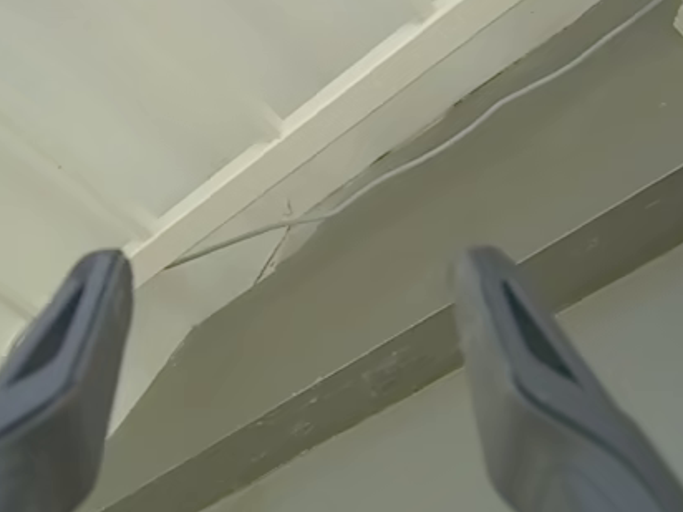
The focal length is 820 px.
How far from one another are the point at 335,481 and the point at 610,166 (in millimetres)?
400

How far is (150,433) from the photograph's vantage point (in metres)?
0.996

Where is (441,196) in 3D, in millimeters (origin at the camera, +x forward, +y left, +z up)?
(886, -107, 64)

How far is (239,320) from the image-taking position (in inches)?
40.18

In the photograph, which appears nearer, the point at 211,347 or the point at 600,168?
the point at 600,168

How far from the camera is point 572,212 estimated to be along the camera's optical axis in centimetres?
72.8

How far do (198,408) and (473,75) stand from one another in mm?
511

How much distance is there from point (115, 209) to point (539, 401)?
814mm

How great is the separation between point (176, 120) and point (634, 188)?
586mm

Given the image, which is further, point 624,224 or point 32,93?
point 32,93

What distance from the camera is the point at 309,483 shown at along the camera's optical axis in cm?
84.4

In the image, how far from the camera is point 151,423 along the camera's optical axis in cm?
100.1

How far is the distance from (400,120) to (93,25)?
39.6cm

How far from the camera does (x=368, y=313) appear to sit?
83.5cm

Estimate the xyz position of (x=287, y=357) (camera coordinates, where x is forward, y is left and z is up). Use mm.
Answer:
(891, 60, -111)

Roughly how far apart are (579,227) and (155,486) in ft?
1.794

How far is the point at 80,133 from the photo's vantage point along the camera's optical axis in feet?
3.410

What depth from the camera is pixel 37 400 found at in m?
0.081

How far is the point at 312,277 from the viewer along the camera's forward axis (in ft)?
3.151

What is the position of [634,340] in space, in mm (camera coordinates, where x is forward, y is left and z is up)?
(687, -236, -68)
